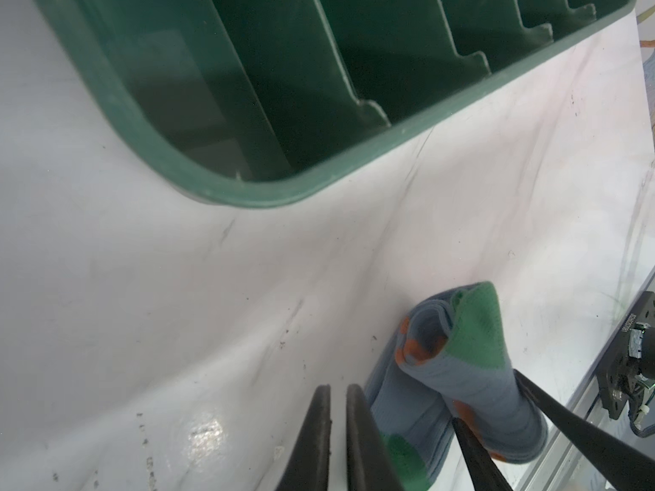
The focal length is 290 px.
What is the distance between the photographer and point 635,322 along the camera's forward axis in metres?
0.371

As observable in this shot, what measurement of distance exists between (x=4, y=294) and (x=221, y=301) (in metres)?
0.071

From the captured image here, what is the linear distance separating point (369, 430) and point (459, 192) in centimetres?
18.9

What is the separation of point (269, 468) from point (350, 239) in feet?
0.392

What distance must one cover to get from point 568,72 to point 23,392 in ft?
1.592

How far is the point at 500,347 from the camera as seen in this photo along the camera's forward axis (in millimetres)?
142

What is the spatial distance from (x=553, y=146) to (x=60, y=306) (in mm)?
397

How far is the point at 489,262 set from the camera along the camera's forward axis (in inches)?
9.21

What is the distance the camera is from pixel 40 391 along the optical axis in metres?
0.109

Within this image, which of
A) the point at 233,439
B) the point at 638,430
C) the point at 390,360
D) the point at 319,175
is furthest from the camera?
the point at 638,430

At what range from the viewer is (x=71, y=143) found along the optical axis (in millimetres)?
112

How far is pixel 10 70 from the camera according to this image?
0.104 m

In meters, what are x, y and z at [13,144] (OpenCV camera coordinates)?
(-0.110, -0.033, 0.105)

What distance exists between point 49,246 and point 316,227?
10.8cm

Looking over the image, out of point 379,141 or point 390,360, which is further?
point 390,360

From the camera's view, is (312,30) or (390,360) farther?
(390,360)

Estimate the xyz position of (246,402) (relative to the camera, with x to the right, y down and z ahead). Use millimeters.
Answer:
(-39, 72, 143)

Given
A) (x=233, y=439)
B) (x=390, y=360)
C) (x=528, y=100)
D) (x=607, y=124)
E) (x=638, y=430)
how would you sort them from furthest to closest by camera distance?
(x=638, y=430)
(x=607, y=124)
(x=528, y=100)
(x=390, y=360)
(x=233, y=439)

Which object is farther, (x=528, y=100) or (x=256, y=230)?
(x=528, y=100)

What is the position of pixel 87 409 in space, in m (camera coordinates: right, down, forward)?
(-0.092, 0.059, 0.115)

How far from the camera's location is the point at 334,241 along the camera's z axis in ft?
0.541

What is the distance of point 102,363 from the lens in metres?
0.117

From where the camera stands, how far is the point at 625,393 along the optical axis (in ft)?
1.144
